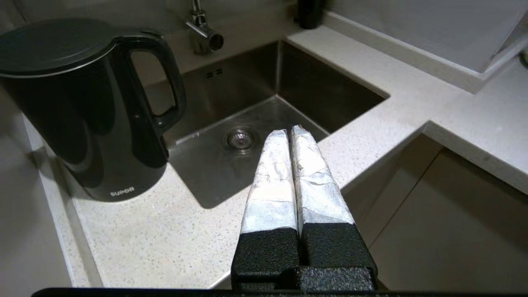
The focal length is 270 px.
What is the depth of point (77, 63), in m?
0.26
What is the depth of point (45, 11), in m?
0.50
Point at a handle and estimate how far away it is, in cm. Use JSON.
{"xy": [145, 40], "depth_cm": 31.1}
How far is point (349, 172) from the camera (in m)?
0.46
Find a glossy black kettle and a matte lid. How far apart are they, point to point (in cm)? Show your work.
Glossy black kettle: pixel (70, 79), depth ≈ 26.7 cm
Matte lid: pixel (48, 46), depth ≈ 27.7 cm
Offset in the image plane ≈ 4.9 cm
Depth offset = 27.7 - 26.7 = 1.0 cm
Distance = sqrt(offset in the image plane^2 + depth offset^2) = sqrt(4.9^2 + 1.0^2) = 5.0 cm
